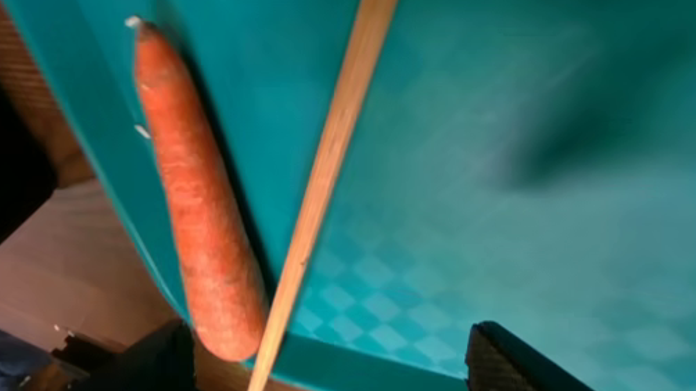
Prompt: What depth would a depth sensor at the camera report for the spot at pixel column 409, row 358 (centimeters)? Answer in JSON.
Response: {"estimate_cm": 18.4}

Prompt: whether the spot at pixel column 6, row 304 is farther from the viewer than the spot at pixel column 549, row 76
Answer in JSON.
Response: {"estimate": true}

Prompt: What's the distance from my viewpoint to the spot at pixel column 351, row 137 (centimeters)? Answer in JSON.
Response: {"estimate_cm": 13.2}

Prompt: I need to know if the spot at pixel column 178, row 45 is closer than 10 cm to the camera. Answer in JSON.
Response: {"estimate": false}

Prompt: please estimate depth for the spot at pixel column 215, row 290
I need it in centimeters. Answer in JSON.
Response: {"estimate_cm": 16.6}

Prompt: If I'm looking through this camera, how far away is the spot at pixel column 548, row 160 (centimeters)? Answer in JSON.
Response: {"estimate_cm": 11.2}

